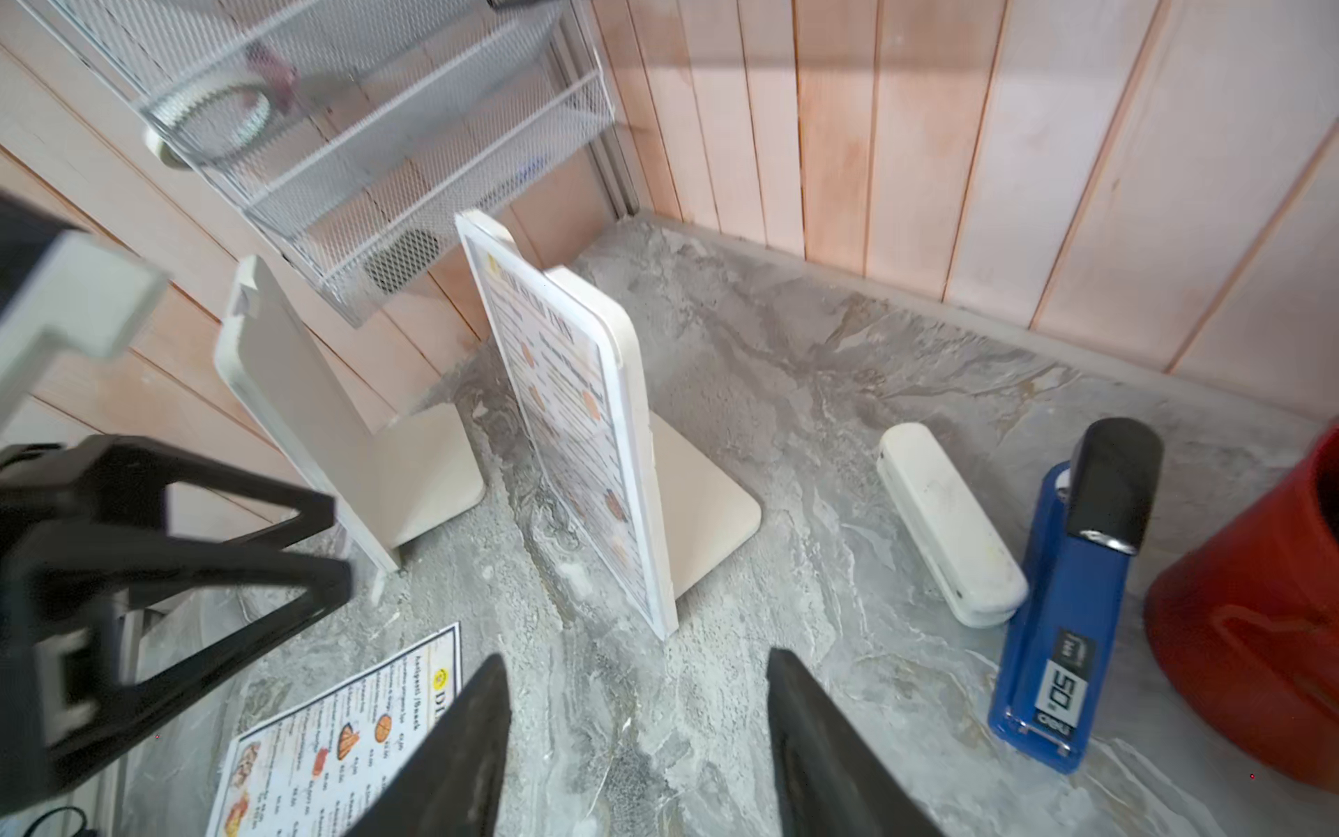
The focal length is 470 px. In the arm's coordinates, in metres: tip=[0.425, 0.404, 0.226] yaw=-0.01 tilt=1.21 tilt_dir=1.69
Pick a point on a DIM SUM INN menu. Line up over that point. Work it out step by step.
DIM SUM INN menu: pixel (314, 765)
Going straight down, the gripper lands at: (780, 789)
Offset right in the picture: about -0.328 m
Offset up in the picture: about 0.021 m
Picture right, in the arm's axes = (cos(yaw), sin(yaw)) = (cos(-0.01), sin(-0.01)) = (1.000, -0.010)
Picture up, in the arm's axes = (-sin(yaw), cos(yaw)) = (0.010, 1.000)
Move = offset right * picture right + offset up * picture up = -0.328 * (1.000, -0.010) + 0.021 * (0.010, 1.000) = (-0.328, 0.024) m
New position = tip + move = (0.425, 0.404) + (-0.328, 0.024) = (0.097, 0.428) m
Distance to move = sqrt((-0.328)^2 + 0.024^2) = 0.329 m
Lined up to begin with (within 0.02 m)? 0.329 >= 0.02, so no
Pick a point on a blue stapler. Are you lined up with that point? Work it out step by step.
Blue stapler: pixel (1090, 521)
Going straight down, the gripper lands at: (780, 789)
Offset right in the picture: about 0.165 m
Offset up in the picture: about 0.085 m
Picture right, in the arm's axes = (cos(yaw), sin(yaw)) = (cos(-0.01), sin(-0.01)) = (1.000, -0.010)
Picture up, in the arm's axes = (-sin(yaw), cos(yaw)) = (0.010, 1.000)
Move = offset right * picture right + offset up * picture up = 0.165 * (1.000, -0.010) + 0.085 * (0.010, 1.000) = (0.166, 0.083) m
New position = tip + move = (0.425, 0.404) + (0.166, 0.083) = (0.591, 0.487) m
Distance to move = sqrt(0.166^2 + 0.083^2) = 0.186 m
Lined up (within 0.02 m)? 0.186 >= 0.02, so no
